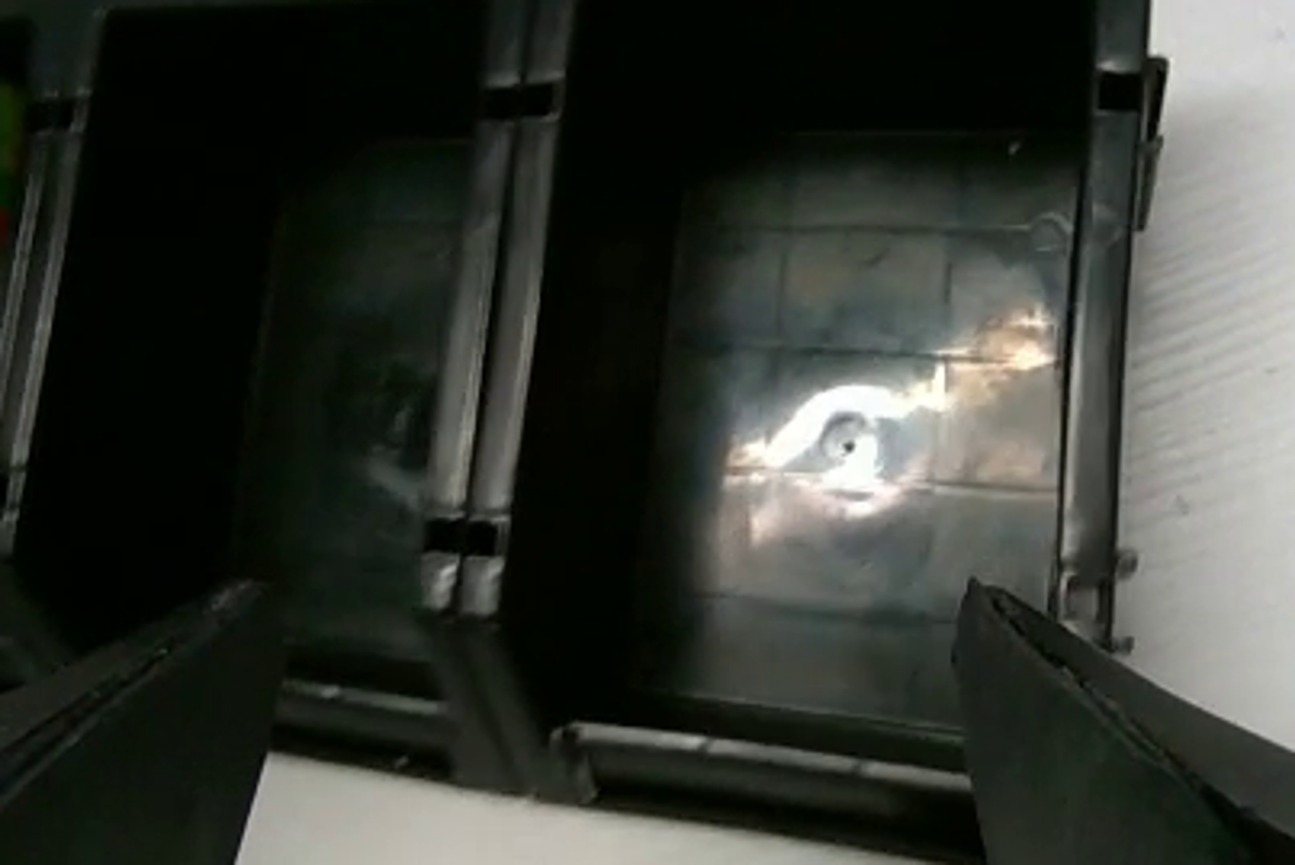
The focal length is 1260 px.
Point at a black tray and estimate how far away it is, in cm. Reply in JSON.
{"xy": [830, 197], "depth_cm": 31.3}
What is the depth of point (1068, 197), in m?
0.295
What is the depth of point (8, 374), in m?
0.287
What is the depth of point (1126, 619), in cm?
28.1
